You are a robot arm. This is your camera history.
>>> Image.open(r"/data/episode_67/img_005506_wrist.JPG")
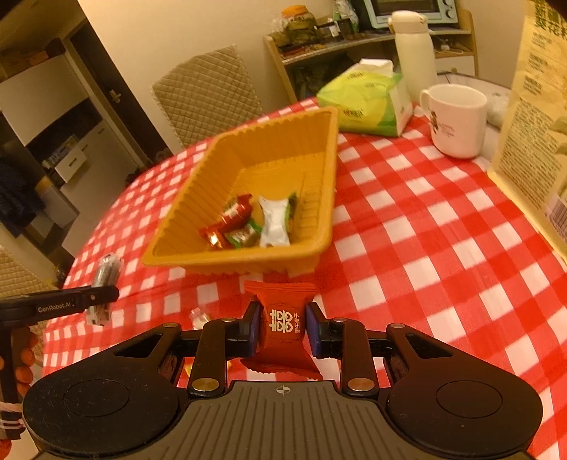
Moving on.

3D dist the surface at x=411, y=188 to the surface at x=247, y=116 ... 101.8 cm
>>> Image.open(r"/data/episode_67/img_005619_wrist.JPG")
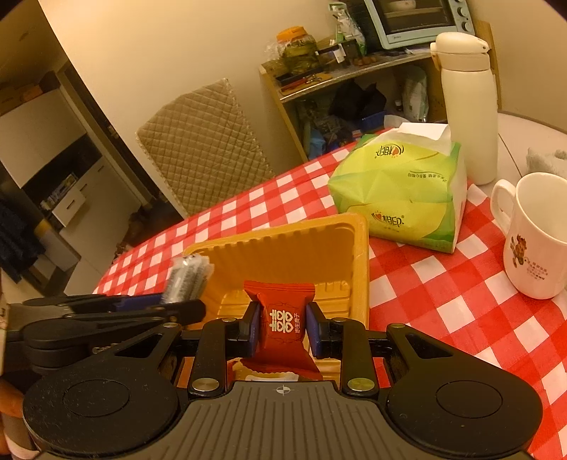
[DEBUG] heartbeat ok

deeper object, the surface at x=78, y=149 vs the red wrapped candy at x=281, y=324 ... the surface at x=78, y=149
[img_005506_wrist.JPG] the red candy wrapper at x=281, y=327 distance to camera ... 11.5 cm
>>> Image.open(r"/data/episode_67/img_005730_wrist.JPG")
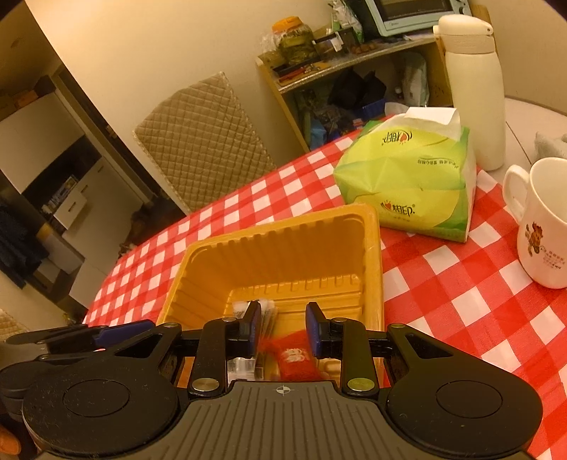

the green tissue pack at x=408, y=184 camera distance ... 20.7 cm
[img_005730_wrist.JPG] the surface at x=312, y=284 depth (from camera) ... 27.2 cm
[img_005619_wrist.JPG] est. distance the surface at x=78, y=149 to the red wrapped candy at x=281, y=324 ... 320.3 cm
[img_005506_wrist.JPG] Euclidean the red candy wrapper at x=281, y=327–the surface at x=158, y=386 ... 6.9 cm
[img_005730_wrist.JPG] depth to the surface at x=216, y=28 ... 78.8 cm
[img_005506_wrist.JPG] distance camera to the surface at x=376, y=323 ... 21.1 cm
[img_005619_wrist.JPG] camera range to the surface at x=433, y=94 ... 76.8 cm
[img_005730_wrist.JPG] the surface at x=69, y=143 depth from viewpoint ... 193.4 cm
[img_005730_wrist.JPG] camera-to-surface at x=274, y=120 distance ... 112.8 cm
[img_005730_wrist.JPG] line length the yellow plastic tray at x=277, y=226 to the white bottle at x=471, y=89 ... 25.8 cm
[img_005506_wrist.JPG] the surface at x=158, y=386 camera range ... 5.3 cm
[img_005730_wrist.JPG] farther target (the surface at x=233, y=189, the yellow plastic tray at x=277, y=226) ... the surface at x=233, y=189
